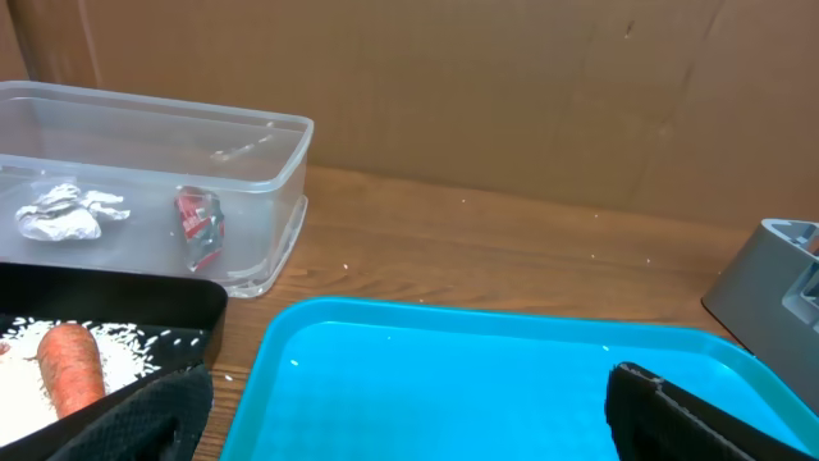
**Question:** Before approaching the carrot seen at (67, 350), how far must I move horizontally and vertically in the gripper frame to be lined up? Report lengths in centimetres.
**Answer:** Left by 20.4 cm and down by 9.9 cm

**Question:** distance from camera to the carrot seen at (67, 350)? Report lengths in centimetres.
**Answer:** 24.5 cm

